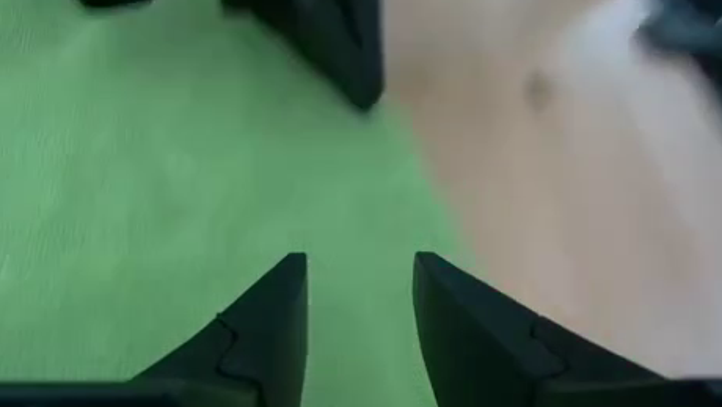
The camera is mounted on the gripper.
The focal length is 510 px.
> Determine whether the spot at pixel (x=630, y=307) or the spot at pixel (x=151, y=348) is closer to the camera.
spot at pixel (x=151, y=348)
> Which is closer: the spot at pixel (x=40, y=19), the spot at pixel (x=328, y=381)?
spot at pixel (x=328, y=381)
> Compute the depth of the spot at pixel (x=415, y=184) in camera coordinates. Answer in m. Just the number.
0.194
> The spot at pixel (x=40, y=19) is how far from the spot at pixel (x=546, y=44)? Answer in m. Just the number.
0.252
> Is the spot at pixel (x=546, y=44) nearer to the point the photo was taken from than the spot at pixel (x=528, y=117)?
No.
